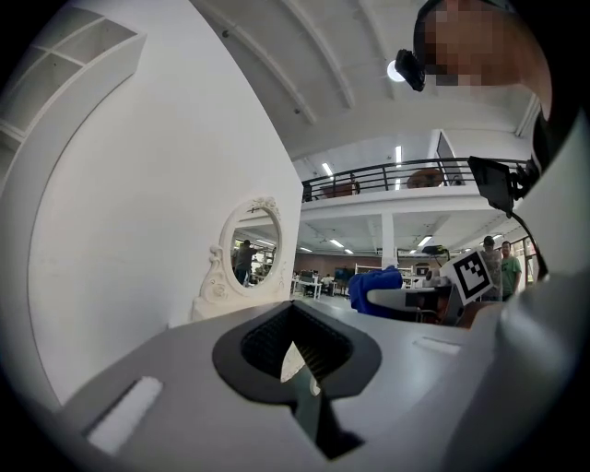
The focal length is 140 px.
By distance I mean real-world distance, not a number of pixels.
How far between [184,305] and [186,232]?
36.9 cm

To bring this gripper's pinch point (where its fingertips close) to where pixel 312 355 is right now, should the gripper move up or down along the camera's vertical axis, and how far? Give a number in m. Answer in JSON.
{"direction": "down", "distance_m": 0.032}

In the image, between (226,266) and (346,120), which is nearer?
(226,266)

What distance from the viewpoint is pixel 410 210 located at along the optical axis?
7.218 ft

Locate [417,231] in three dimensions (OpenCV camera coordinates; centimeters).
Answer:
(346.7, -5.4, 306.4)

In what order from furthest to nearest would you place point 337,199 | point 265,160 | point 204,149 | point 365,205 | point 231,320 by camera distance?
point 337,199 → point 365,205 → point 265,160 → point 204,149 → point 231,320

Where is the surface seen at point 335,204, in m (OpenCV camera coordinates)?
(1.030, -0.693, 3.130)

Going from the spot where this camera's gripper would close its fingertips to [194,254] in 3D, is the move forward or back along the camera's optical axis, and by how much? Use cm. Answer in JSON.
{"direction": "forward", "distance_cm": 51.8}

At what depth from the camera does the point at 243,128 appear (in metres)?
0.86

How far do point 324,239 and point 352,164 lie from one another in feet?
10.28

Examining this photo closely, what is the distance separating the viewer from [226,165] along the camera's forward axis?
0.77m

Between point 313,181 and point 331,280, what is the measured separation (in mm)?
4464

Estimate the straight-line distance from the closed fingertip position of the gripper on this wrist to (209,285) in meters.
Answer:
0.72

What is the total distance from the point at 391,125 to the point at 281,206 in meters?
4.80

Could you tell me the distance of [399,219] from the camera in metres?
2.63

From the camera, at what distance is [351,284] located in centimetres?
23.1

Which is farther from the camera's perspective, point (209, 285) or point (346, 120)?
point (346, 120)

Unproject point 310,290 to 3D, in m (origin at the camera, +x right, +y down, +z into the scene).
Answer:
(0.860, 2.553, 5.930)

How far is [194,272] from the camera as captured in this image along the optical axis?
0.62 m

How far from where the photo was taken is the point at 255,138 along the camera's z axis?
0.96m

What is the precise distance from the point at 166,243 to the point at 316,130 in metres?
5.04

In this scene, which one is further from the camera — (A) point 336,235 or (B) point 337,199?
(A) point 336,235

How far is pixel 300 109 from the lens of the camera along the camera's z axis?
337.8 cm

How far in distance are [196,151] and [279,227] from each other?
77.2cm

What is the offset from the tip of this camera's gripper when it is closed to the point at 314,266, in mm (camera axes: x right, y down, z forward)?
(1099, 1484, 6198)

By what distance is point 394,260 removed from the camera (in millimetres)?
2214

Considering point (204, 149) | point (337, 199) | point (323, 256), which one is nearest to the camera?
point (204, 149)
